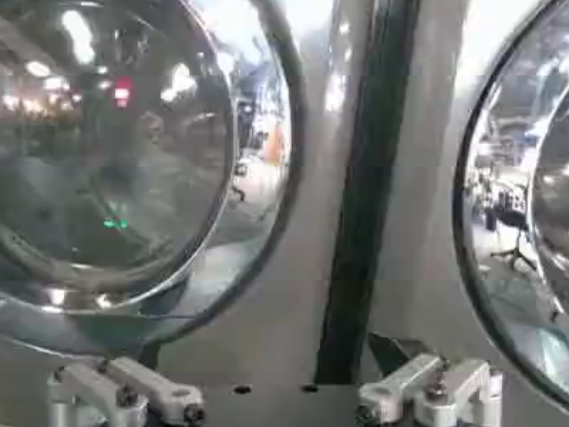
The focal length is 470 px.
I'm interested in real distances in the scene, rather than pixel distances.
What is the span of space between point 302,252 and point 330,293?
67 mm

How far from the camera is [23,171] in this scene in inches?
24.82

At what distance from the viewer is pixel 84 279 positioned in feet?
2.06

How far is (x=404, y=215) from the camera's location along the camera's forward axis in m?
0.60

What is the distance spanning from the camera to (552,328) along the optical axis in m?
0.57

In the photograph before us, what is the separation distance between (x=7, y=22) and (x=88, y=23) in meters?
0.11

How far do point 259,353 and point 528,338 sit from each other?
32.4 cm

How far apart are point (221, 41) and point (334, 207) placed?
243 mm

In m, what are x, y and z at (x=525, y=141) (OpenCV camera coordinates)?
(0.272, -0.081, 0.558)

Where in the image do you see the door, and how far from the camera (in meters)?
(77, 133), 0.616 meters

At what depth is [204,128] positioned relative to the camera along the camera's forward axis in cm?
60.7

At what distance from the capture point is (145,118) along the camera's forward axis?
0.61 m

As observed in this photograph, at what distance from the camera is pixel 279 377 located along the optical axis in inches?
24.50

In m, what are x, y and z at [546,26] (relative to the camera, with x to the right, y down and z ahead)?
(0.286, -0.204, 0.545)

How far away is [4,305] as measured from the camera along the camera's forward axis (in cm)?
60.1
